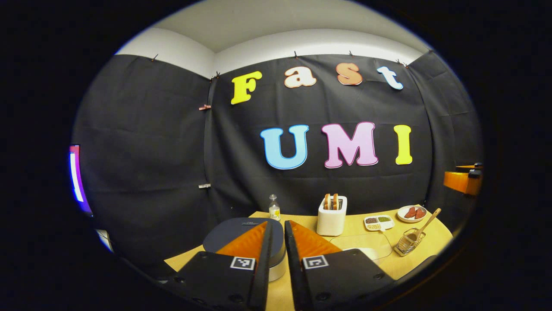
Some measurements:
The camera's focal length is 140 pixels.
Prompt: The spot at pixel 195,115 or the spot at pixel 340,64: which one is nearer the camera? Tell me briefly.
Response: The spot at pixel 340,64.

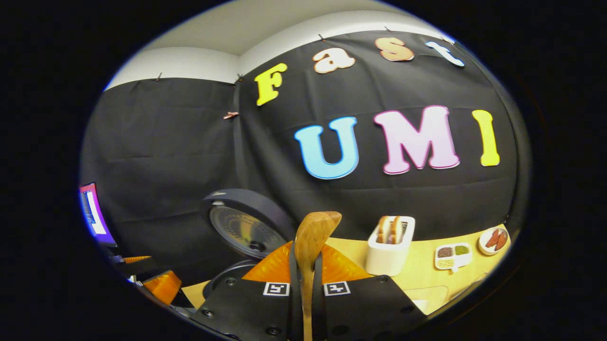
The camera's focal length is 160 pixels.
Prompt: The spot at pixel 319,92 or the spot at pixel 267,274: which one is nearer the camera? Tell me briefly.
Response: The spot at pixel 267,274.

